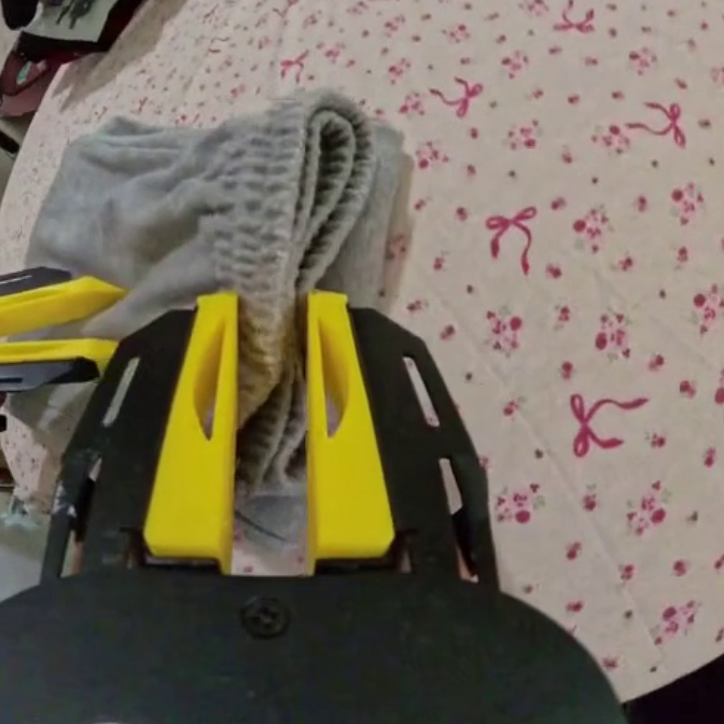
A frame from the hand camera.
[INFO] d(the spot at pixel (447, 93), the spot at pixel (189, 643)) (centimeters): 30.4
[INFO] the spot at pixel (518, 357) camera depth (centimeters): 20.8
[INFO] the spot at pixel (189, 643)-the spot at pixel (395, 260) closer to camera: spot at pixel (189, 643)
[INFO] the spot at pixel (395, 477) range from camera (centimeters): 7.6
